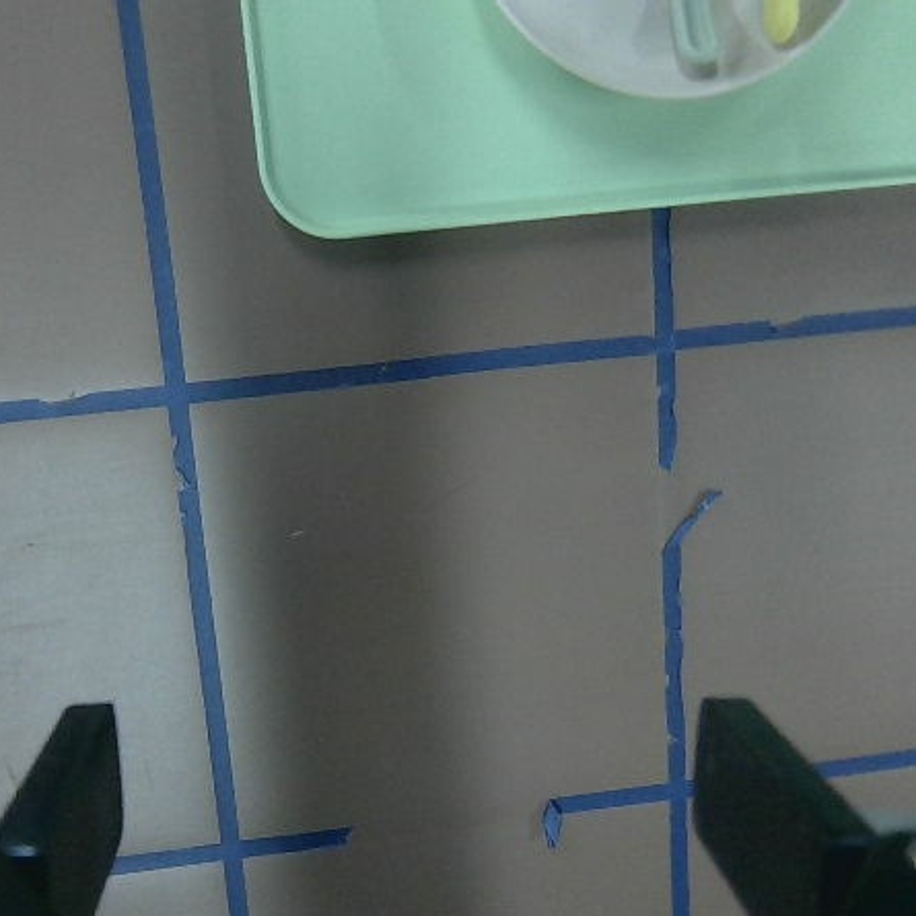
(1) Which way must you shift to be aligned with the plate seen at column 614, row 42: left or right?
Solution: right
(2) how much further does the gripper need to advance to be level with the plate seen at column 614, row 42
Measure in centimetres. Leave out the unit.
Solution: 32.5
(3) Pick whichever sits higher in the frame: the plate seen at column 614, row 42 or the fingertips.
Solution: the plate seen at column 614, row 42
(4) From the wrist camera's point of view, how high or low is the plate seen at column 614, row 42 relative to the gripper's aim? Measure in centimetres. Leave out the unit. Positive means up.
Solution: 18.1
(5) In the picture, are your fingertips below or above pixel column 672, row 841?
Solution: above
